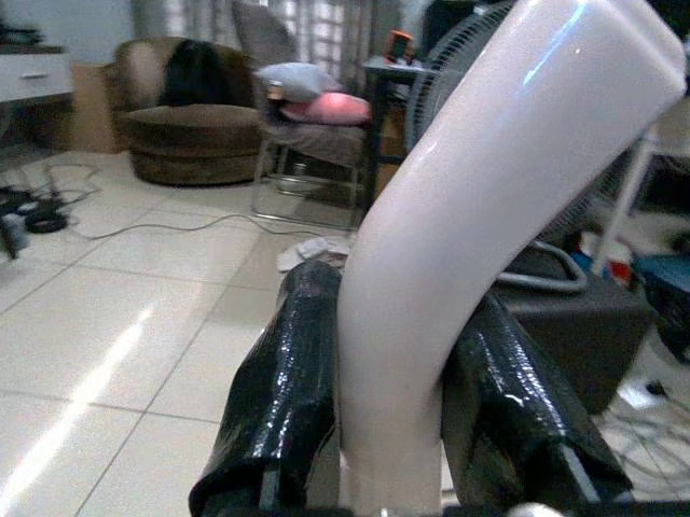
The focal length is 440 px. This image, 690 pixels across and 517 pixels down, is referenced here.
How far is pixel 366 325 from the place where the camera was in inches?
2.71

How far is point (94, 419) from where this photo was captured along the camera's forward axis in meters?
0.849

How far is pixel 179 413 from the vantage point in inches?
34.57

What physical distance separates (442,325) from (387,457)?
0.029 m

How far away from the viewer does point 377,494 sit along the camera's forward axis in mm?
84

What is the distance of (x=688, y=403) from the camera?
100.3 centimetres

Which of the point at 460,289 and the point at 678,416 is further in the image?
the point at 678,416

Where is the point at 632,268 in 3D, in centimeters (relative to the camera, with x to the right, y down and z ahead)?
(70.3, 3.6, 105.7)

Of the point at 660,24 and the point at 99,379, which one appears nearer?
the point at 660,24

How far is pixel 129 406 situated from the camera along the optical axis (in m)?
0.882

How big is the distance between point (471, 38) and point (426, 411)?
2.617 feet

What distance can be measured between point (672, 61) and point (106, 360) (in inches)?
44.39

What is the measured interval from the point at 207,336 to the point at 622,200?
3.495 feet

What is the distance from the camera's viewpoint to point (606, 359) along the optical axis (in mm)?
870

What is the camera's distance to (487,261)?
0.063 meters

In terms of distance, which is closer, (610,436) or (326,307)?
(326,307)

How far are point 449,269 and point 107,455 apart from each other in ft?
3.046

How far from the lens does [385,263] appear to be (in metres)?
0.066

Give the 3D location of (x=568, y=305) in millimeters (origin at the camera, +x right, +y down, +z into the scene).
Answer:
(417, 96, 805)

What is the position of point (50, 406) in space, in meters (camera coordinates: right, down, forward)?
(-0.587, 0.305, 0.867)
